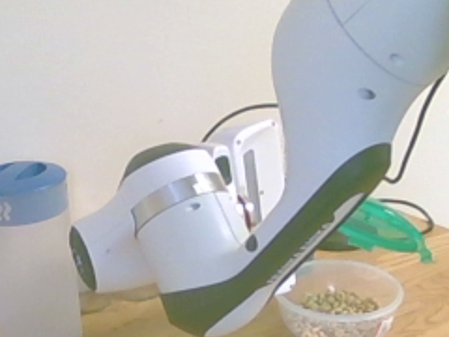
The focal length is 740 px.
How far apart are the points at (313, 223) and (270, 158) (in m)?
0.28
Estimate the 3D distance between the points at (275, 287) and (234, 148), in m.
0.20
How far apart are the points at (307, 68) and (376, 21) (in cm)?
5.7
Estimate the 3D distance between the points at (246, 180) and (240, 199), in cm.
2.3
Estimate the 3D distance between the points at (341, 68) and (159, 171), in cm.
21.6
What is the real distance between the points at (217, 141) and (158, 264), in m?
0.20
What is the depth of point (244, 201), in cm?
81.0
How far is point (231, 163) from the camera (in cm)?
78.0
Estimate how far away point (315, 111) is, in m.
0.50
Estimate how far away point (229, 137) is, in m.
0.79
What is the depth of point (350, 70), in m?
0.48
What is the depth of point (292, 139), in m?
0.53
